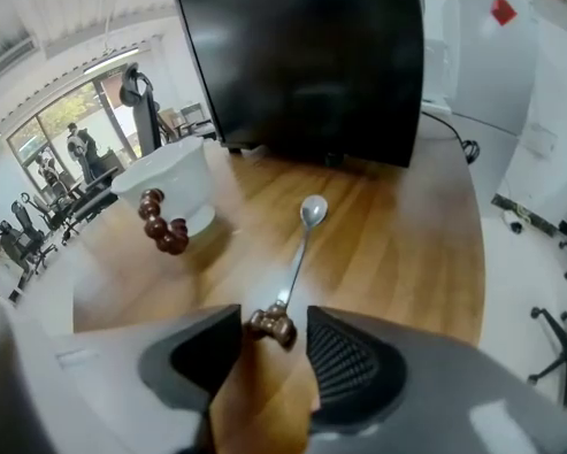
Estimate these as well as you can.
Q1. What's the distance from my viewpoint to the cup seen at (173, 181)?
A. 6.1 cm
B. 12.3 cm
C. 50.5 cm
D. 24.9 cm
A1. B

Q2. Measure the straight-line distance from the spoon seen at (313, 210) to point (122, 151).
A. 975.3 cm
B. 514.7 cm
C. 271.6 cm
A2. B

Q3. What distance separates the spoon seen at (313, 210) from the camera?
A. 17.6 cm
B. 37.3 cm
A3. A

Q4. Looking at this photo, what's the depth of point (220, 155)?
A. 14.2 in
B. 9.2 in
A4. A

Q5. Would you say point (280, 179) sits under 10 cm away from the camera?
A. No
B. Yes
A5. A

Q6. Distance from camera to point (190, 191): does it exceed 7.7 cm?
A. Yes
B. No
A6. A

